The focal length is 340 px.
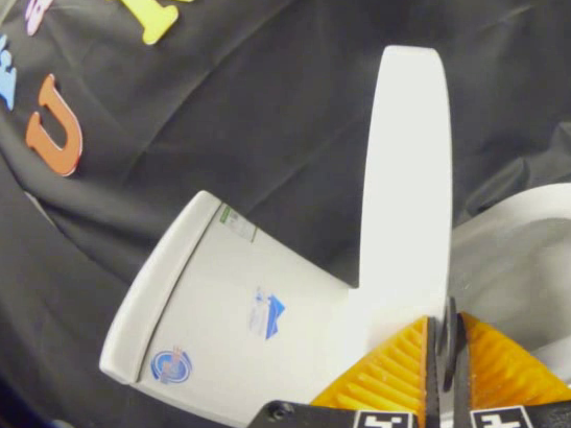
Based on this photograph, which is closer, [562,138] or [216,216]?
[216,216]

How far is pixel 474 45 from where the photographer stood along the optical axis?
698mm

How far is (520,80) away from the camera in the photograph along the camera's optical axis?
0.71 metres

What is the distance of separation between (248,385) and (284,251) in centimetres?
28.2

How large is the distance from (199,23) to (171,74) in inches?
6.88

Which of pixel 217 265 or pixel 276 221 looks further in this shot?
pixel 276 221

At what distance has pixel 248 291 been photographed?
46.4 cm

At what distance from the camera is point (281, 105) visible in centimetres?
89.4

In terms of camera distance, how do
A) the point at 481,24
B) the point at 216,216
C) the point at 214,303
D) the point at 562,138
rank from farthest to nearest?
the point at 562,138 → the point at 481,24 → the point at 216,216 → the point at 214,303

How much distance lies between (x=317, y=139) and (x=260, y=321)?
0.67m

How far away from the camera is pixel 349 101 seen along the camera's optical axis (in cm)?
87.4

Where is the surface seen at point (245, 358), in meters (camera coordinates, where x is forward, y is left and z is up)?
(0.380, 0.069, -0.198)

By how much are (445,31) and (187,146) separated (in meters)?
0.82

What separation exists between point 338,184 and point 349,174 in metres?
0.05

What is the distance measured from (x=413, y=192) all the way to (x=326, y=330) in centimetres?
42.0

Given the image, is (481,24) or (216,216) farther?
(481,24)

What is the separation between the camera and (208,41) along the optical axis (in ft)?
2.57

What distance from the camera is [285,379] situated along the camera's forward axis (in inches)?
15.22

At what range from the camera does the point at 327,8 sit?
0.71 meters

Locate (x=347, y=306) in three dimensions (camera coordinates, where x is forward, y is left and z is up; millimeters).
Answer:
(566, -96, -185)

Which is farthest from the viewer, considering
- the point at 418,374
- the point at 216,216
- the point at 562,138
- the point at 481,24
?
the point at 562,138

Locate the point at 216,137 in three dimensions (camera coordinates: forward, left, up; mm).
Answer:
(960, 218, 241)

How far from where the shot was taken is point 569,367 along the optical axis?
20.5 cm
